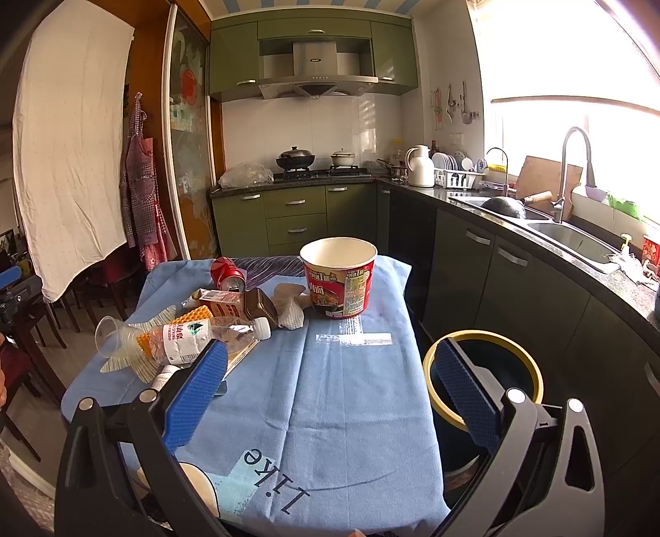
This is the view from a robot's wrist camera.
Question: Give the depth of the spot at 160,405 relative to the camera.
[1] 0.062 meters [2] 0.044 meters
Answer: [1]

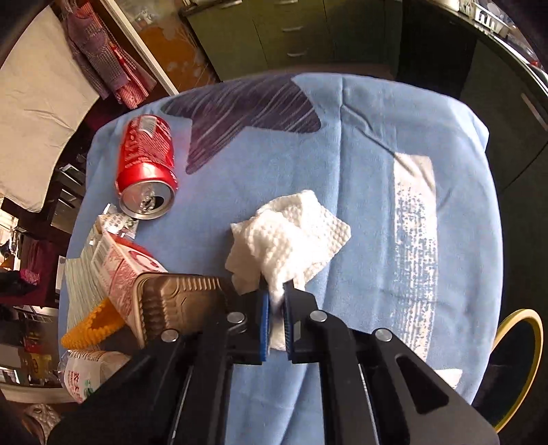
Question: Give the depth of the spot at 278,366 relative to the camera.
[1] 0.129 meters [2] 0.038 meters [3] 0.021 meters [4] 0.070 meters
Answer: [1]

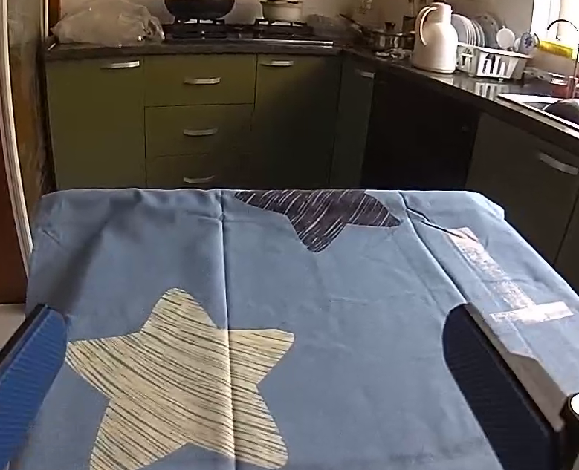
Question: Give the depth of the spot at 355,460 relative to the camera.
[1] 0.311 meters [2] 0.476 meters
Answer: [1]

